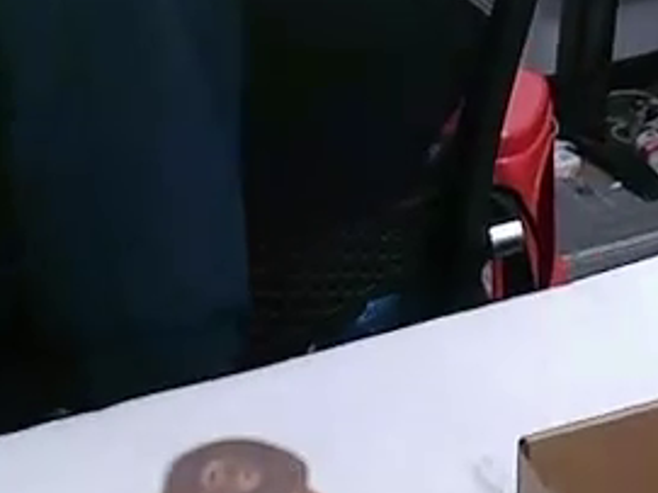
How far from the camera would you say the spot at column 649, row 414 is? ~41.3cm.
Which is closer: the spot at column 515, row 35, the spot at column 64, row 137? The spot at column 64, row 137.
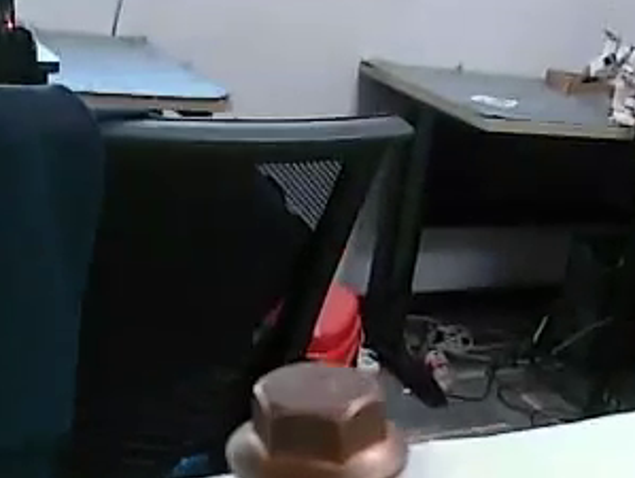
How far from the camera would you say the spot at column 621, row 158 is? ~264.2cm.
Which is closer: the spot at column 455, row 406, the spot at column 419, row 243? The spot at column 455, row 406.
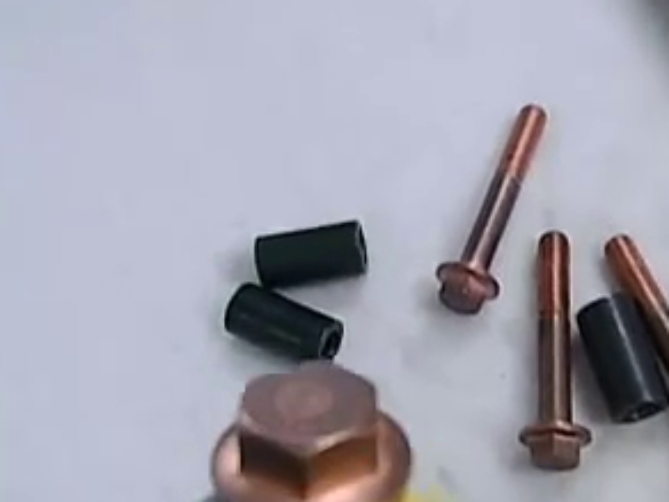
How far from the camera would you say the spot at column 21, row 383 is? ~34.1cm.
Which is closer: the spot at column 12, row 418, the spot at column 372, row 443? The spot at column 372, row 443.
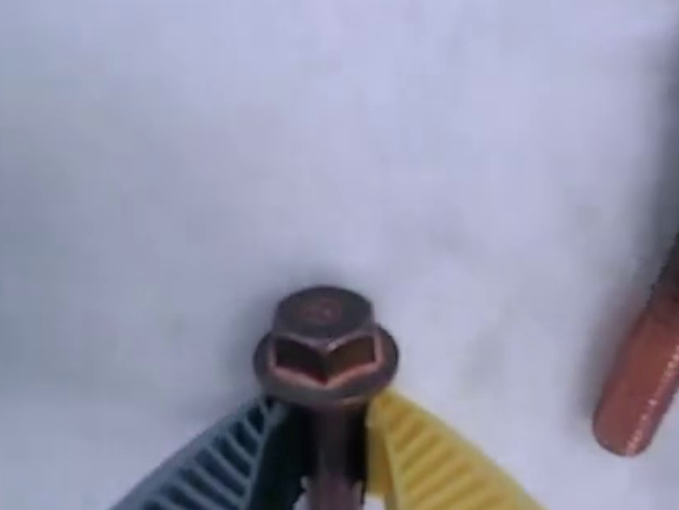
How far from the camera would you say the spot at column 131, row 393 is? ~12.3cm.
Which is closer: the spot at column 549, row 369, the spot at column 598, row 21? The spot at column 598, row 21.
